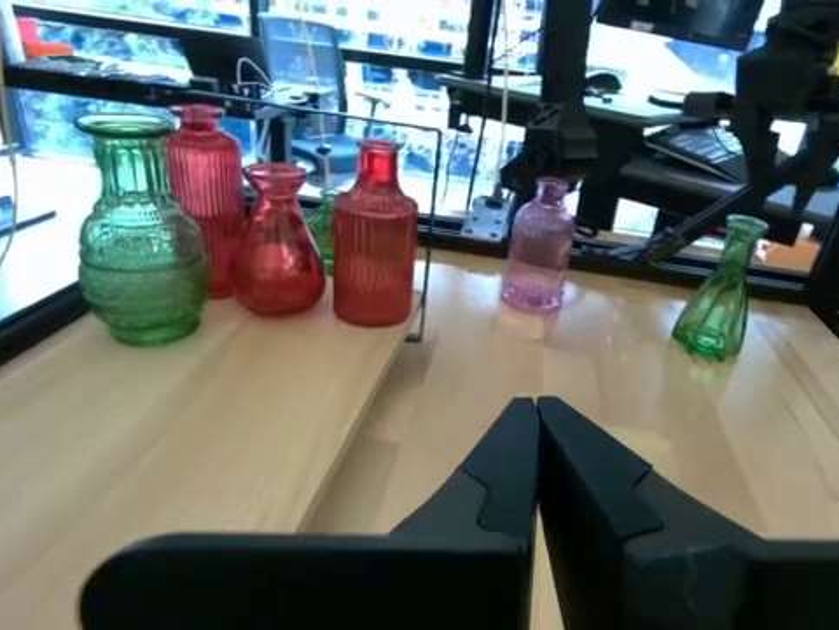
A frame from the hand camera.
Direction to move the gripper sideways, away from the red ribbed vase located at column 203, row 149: right.
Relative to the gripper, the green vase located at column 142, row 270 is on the left.
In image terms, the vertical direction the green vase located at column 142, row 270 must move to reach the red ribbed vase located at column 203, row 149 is up.
